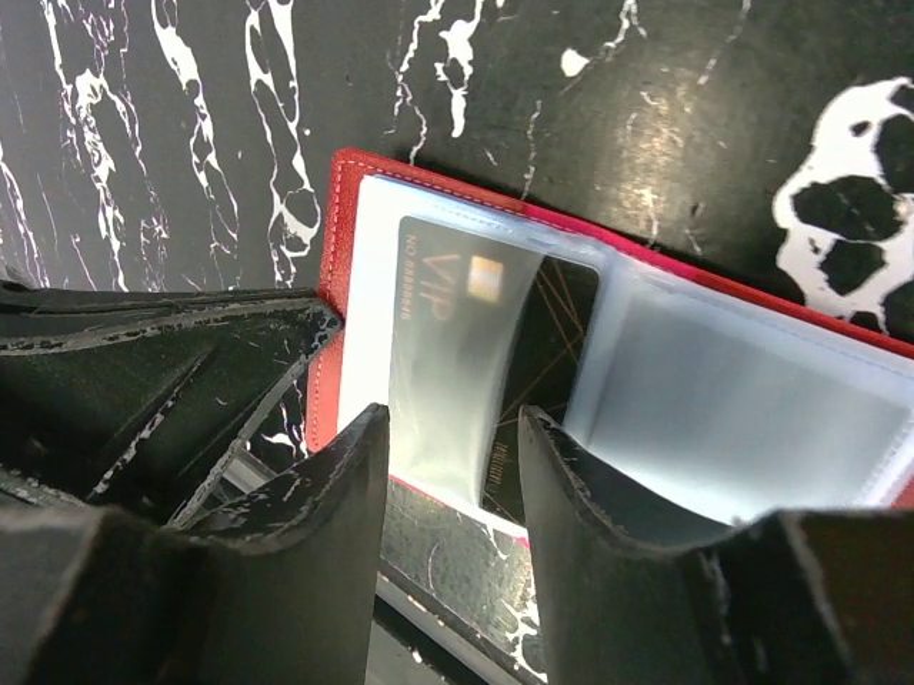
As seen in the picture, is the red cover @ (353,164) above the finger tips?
Yes.
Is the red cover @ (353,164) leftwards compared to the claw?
Yes
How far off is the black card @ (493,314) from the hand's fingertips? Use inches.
Around 1.2 inches to the black card @ (493,314).
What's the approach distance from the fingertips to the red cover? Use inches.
The red cover: 2.2 inches.
